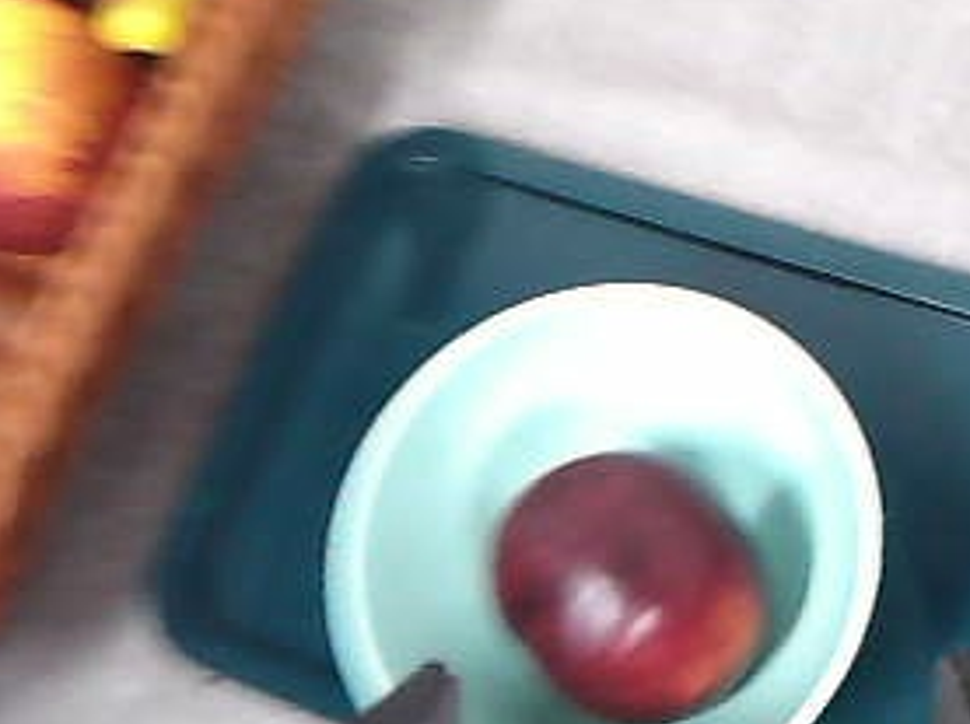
> Not the length, the width: how wide is the plum at 632,589?
[a] 34mm [b] 53mm [c] 82mm [d] 127mm
b
